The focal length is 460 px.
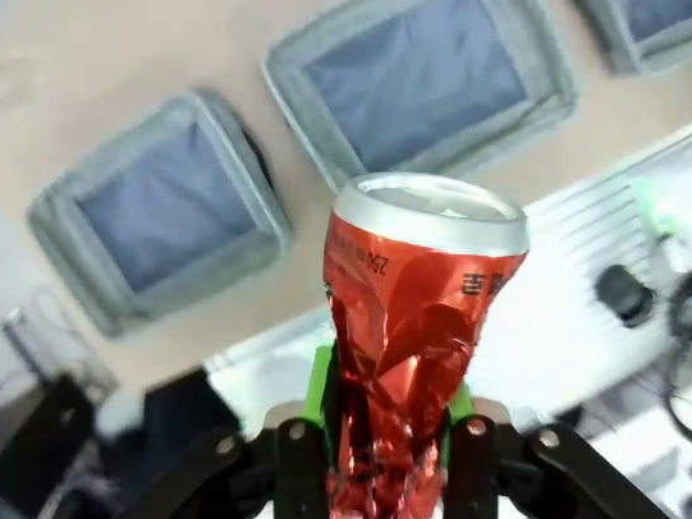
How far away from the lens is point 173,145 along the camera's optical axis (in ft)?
1.699

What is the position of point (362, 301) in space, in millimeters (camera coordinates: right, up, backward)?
(4, -9, -106)

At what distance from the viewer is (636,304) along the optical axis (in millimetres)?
690

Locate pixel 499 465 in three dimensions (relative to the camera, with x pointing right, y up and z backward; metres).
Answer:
(0.036, -0.049, -0.099)

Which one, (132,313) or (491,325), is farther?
(491,325)

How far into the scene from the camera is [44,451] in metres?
1.274

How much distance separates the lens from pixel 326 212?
55.8 cm

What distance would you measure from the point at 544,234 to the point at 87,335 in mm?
747

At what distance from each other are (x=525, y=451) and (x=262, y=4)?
51.1 centimetres

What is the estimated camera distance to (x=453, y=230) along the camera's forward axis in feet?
0.309

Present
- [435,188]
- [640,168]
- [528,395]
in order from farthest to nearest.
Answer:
[528,395]
[640,168]
[435,188]

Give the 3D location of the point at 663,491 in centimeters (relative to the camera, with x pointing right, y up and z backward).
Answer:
(76.6, -57.0, -83.7)

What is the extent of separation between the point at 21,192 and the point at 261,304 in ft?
1.278

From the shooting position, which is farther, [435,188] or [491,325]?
[491,325]

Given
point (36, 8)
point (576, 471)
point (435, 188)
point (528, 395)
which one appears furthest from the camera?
point (528, 395)

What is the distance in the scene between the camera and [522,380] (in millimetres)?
835

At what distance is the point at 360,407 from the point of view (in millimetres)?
117

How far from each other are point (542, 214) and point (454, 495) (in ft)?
2.311

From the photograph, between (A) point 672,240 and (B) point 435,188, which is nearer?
(B) point 435,188

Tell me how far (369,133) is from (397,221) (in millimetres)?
440

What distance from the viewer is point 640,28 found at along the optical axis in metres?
0.453

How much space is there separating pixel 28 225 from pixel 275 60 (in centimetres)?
35.6

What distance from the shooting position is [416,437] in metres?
0.115
